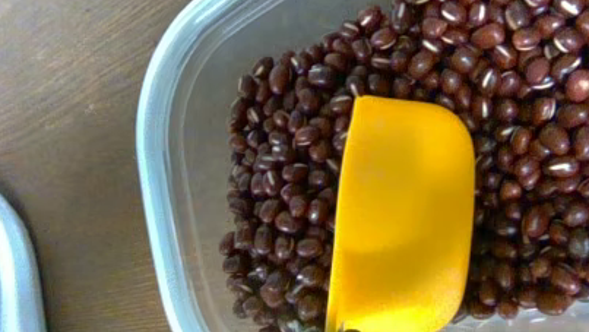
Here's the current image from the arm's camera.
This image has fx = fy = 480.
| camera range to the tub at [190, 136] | 6 inches. |
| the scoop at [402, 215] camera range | 4 inches. |
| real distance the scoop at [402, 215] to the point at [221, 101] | 3 inches. |
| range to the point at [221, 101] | 6 inches. |
